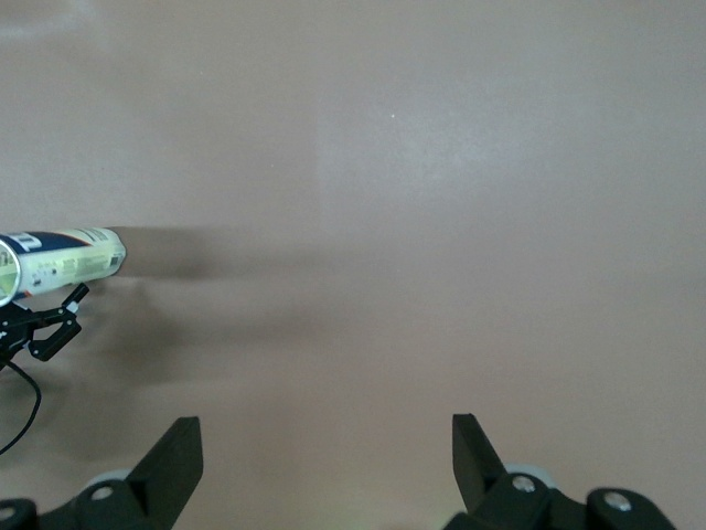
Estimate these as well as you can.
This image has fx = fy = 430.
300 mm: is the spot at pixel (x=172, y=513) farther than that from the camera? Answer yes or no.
No
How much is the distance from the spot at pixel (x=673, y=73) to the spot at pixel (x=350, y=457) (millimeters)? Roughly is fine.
Roughly 729 mm in a straight line.
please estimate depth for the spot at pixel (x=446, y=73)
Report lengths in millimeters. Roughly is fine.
It's 585 mm away.
